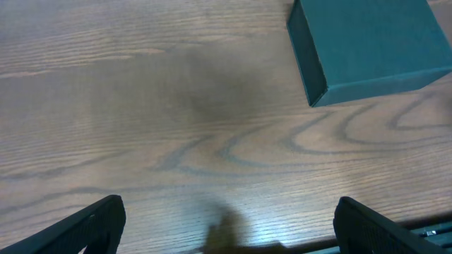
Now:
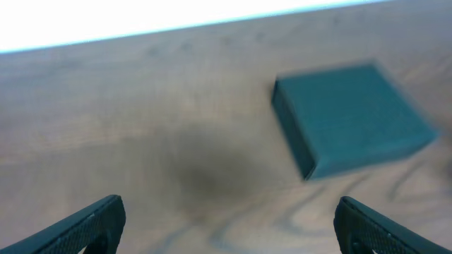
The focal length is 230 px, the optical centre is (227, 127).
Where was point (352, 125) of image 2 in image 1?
[368, 52]
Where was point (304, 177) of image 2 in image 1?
[310, 104]
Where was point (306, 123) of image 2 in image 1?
[321, 47]
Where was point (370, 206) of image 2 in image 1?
[369, 133]
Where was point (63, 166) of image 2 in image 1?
[78, 82]
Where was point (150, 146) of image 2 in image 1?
[161, 65]
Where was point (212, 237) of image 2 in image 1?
[220, 151]
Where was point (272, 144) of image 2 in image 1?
[283, 69]
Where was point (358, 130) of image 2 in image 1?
[374, 57]
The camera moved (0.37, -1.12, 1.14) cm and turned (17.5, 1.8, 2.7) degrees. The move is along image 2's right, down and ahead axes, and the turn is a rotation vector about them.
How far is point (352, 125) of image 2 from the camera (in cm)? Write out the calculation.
Same point in image 1: (368, 52)
Lens distortion: small
With the camera's turn undone = (368, 52) rotated by (-17.5, -1.8, -2.7) degrees = (349, 120)
Disparity in y = 120 − 125 = -5 px, too small to triangulate
Depth ≈ 35.3 cm
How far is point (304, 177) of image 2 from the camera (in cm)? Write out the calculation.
Same point in image 1: (310, 104)
Lens distortion: small
With the camera's turn undone = (310, 104) rotated by (-17.5, -1.8, -2.7) degrees = (303, 171)
Disparity in y = 171 − 177 = -6 px, too small to triangulate
Depth ≈ 38.8 cm
